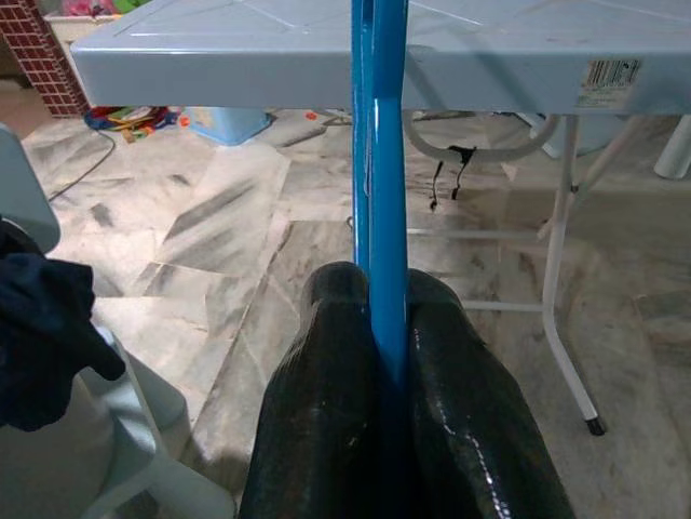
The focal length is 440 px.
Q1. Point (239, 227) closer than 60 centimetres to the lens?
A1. No.

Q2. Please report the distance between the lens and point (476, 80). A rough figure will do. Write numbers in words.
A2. Twenty-eight centimetres.

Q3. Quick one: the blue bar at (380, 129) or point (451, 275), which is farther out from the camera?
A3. Point (451, 275).

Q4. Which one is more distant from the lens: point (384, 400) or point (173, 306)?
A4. Point (173, 306).

